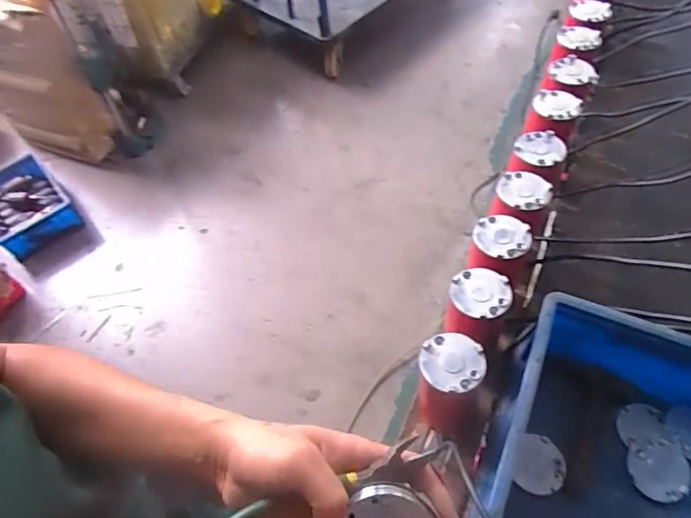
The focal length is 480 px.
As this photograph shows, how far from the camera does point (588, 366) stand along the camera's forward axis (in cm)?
70.6

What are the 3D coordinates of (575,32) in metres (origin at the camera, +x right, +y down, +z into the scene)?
(0.445, -0.440, 0.935)

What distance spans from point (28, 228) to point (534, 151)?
204.8 cm

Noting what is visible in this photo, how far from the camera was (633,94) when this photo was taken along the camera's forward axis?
1005 millimetres

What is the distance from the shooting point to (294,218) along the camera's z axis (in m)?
2.069

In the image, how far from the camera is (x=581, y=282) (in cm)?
82.3

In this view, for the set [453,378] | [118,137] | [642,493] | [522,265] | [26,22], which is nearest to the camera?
[453,378]

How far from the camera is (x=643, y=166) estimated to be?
103.3cm

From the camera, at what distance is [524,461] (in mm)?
637

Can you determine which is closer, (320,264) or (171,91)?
(320,264)

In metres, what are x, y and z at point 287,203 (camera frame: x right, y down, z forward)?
(-0.254, -0.242, 2.108)

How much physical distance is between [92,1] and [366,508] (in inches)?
95.93

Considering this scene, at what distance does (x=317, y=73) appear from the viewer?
98.96 inches

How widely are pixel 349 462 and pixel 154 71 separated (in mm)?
2561

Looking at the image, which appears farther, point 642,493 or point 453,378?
point 642,493

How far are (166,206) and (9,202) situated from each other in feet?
2.111

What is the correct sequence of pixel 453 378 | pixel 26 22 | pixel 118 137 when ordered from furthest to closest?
1. pixel 118 137
2. pixel 26 22
3. pixel 453 378

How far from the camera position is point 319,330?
5.677 feet

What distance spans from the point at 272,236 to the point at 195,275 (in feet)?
1.135

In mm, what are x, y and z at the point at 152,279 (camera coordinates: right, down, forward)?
(-766, 80, 1915)

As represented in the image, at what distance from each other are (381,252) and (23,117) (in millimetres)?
1779

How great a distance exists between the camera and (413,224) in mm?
1966
